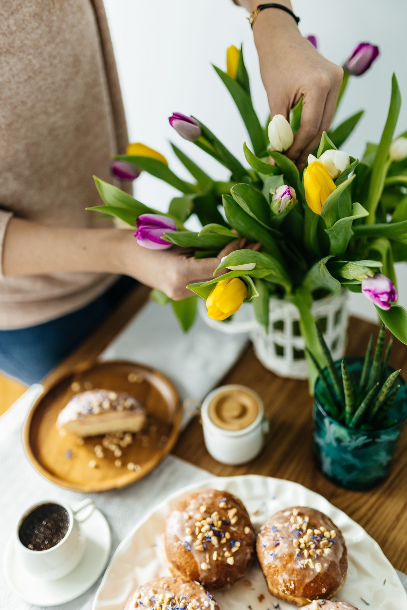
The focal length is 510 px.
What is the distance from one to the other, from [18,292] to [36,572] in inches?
19.2

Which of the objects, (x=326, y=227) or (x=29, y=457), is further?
(x=29, y=457)

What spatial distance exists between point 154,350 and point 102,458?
25cm

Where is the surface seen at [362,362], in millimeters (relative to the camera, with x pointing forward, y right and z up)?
(747, 233, -84)

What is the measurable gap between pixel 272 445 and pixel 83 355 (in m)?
0.42

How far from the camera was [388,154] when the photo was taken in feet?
2.29

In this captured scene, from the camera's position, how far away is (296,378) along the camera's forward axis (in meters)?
0.92

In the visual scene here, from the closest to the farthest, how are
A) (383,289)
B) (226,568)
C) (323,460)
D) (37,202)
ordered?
(383,289)
(226,568)
(323,460)
(37,202)

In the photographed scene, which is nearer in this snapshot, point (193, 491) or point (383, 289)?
point (383, 289)

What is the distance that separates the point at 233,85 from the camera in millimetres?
698

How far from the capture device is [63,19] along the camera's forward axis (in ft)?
2.60

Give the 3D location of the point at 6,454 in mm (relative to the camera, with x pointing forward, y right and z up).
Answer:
(843, -326, -247)

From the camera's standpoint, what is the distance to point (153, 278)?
0.72m

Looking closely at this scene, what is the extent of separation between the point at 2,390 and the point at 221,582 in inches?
55.4

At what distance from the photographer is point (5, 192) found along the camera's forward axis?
841 millimetres

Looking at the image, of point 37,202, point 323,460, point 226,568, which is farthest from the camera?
point 37,202

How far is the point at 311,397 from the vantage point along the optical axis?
891mm

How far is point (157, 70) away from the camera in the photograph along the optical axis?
4.31 feet

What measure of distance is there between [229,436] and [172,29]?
3.20 feet

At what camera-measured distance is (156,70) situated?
4.32ft

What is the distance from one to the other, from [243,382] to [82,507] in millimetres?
353

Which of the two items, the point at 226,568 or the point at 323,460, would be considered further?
the point at 323,460

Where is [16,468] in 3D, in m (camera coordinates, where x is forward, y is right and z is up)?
(0.82, -0.30, -0.26)
